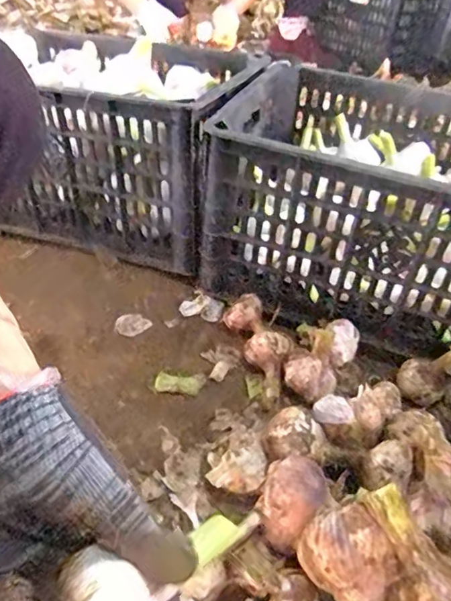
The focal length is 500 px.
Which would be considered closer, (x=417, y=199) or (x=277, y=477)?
(x=277, y=477)

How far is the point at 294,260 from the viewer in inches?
23.14

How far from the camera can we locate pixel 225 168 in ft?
1.77

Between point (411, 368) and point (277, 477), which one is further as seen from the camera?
point (411, 368)

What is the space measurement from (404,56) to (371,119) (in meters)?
0.80

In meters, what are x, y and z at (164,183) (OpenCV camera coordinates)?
(-0.073, -0.140, 0.600)

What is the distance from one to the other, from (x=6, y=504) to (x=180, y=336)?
378mm

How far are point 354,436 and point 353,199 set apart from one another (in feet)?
0.77

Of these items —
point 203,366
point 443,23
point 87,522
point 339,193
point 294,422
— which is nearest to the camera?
point 87,522

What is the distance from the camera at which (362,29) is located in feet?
4.68

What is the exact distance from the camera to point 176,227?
62.7 centimetres

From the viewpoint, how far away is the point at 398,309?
58.8 cm

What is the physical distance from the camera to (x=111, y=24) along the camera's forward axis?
160.2cm

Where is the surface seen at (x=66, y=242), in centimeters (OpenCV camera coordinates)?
(-22.3, -8.1, 70.2)

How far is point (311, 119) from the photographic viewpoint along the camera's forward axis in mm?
728

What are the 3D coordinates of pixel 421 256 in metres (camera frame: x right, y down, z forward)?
(0.206, -0.047, 0.524)

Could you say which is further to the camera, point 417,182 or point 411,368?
point 411,368

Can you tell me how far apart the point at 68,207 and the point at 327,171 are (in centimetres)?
36.2

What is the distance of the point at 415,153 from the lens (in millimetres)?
658

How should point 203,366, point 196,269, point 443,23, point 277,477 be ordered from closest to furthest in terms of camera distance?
point 277,477 → point 203,366 → point 196,269 → point 443,23

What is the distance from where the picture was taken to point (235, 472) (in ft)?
1.41

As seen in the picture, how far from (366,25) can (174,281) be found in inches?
46.17

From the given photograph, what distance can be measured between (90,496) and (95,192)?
1.630 ft
